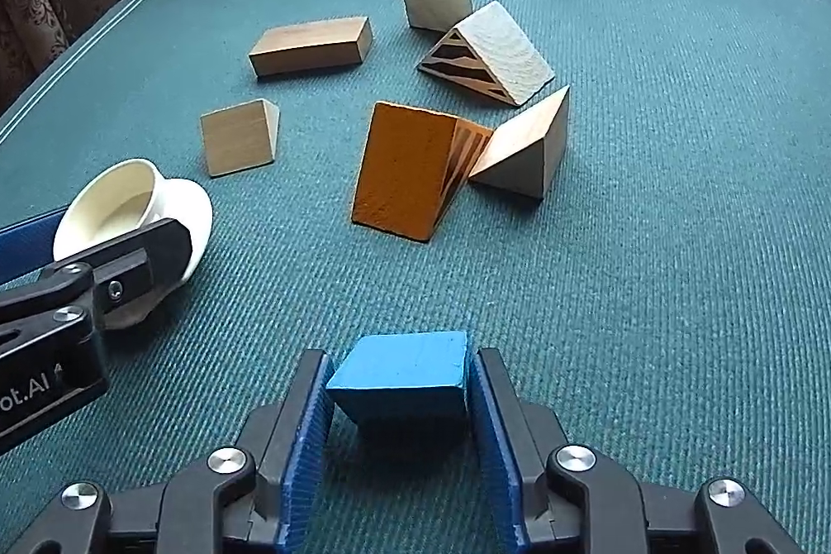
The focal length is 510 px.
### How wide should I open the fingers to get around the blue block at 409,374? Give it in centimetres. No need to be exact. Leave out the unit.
3

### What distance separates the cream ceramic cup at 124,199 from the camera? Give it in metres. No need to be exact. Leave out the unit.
0.17

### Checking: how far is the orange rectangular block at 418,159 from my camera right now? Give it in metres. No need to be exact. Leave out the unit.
0.16

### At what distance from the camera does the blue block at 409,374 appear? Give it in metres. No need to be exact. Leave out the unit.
0.11

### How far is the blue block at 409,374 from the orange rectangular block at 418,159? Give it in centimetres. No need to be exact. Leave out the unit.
7

